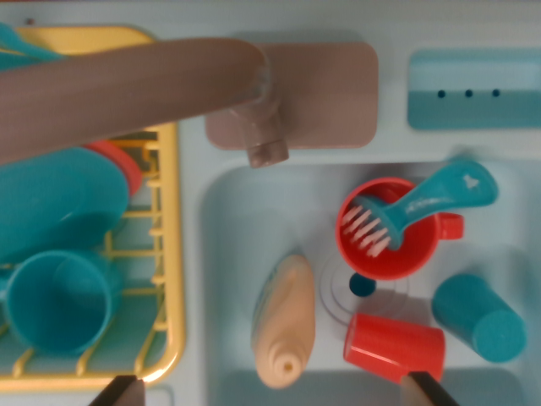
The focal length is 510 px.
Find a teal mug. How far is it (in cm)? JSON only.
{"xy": [61, 296], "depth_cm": 32.3}
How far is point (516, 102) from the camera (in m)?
0.304
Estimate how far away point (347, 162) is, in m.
0.266
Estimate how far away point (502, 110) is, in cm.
30.4
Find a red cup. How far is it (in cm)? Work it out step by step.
Position in the image: (390, 348)
Endpoints: (346, 341), (444, 361)
Size in pixels = √((444 - 346)² + (361 - 341)²) = 100 px
Physical size ≈ 5.7 cm
Depth = focal length · physical size / size in pixels = 510 · 5.7 / 100 = 29.1 cm
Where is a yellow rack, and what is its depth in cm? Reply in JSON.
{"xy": [66, 40], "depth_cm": 25.3}
